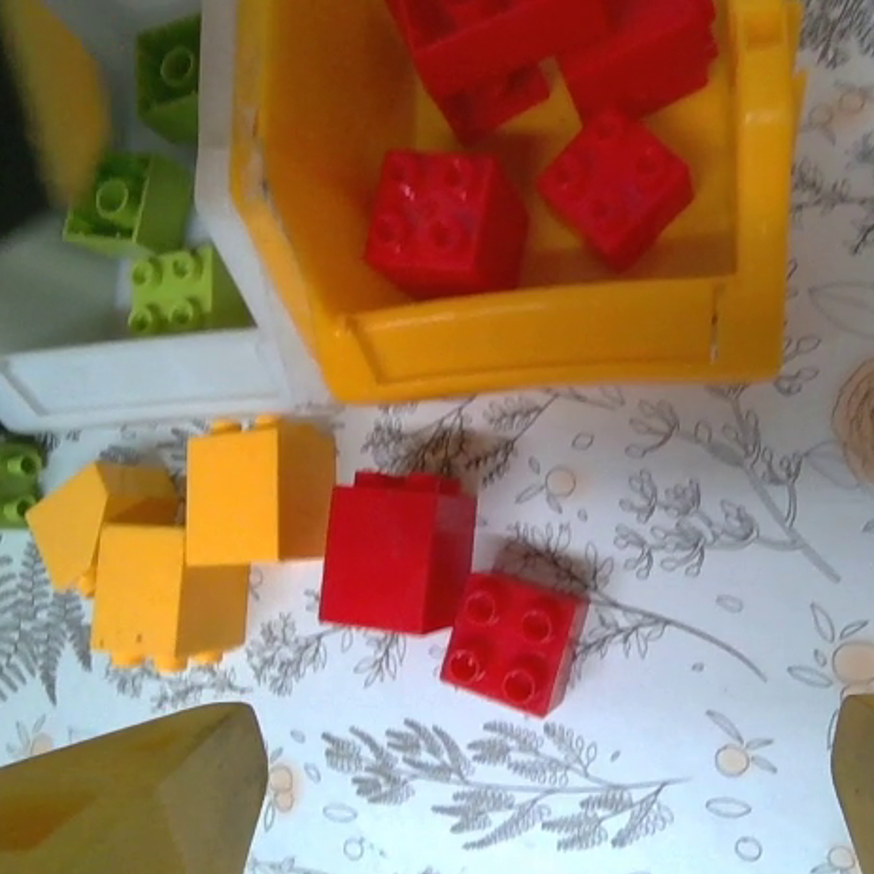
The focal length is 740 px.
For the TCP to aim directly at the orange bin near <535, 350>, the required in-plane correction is 0.2 cm to the left and 1.6 cm up.
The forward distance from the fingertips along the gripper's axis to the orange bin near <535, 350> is 11.1 cm.
